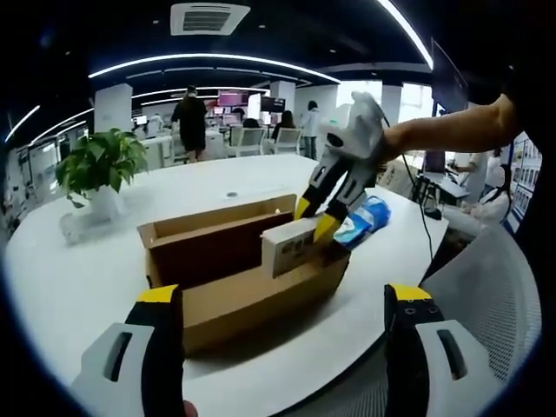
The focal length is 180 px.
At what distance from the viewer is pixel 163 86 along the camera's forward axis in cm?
427.1

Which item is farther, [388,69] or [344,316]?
[388,69]

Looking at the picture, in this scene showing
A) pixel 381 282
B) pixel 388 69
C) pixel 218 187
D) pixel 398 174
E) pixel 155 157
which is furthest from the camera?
pixel 388 69

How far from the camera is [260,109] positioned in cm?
355.7

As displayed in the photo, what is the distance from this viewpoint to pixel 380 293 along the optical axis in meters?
0.289

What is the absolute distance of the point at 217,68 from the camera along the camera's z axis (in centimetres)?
407.2

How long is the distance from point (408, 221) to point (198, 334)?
0.678 metres

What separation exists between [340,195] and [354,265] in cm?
20.8

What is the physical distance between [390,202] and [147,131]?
585.1cm

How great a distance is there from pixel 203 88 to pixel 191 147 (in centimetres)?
449.2

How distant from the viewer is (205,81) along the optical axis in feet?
16.308

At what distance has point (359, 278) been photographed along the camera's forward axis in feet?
1.076

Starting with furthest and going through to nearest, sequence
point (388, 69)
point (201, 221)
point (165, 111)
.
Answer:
point (165, 111), point (388, 69), point (201, 221)

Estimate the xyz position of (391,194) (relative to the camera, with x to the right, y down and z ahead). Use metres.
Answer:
(0.512, -0.061, 0.776)

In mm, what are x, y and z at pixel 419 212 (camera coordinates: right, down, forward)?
(564, 23, 620)

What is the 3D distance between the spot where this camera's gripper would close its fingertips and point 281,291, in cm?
8.4

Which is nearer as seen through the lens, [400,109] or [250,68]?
[400,109]

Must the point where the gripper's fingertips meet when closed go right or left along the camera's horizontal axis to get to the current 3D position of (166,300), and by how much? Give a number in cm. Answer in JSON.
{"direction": "left", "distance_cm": 6.3}

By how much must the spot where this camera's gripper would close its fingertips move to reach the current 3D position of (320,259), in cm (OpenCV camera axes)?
(5.3, 2.3, 12.4)

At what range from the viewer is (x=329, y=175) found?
0.846ft

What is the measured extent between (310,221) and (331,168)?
8.1 centimetres

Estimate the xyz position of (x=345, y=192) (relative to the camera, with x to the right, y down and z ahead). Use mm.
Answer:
(78, -19, 227)

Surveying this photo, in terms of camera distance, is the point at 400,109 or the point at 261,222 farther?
the point at 400,109

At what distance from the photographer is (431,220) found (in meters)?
0.563

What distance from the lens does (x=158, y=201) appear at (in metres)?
0.555

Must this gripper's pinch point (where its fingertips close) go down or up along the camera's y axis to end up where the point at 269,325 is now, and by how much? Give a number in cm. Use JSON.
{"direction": "down", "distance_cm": 12.1}

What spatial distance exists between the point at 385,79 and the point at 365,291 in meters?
5.847
